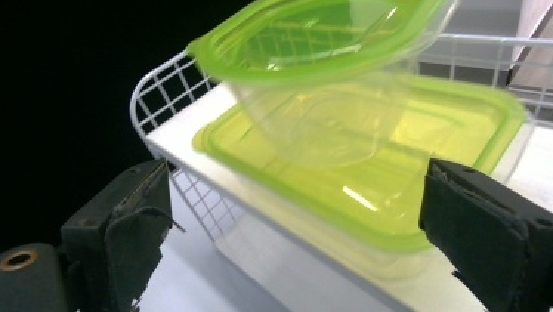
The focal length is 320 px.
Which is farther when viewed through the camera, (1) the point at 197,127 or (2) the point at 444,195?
(1) the point at 197,127

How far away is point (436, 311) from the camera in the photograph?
0.141 m

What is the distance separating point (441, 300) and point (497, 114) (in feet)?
0.302

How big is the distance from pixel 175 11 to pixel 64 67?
0.405 metres

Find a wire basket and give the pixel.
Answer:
(158, 92)

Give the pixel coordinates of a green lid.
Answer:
(318,62)

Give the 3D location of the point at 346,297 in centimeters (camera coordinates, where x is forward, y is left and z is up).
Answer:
(33.8, -7.4, -14.9)

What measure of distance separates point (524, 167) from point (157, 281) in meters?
0.426

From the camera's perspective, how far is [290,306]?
0.347m

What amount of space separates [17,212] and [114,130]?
389mm

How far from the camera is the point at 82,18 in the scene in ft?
3.080

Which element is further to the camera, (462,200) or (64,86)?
(64,86)

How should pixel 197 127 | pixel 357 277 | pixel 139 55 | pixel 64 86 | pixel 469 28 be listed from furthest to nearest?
pixel 469 28 > pixel 139 55 > pixel 64 86 > pixel 197 127 > pixel 357 277

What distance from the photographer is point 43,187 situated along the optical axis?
1.022 meters

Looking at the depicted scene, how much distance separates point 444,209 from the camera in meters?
0.086

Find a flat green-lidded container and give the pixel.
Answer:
(377, 181)

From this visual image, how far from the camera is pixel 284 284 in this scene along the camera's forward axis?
367 mm

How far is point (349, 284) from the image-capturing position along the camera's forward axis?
1.139ft

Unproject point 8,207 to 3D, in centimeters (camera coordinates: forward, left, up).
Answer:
(97.3, 83.7, -16.2)

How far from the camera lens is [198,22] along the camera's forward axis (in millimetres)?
1172
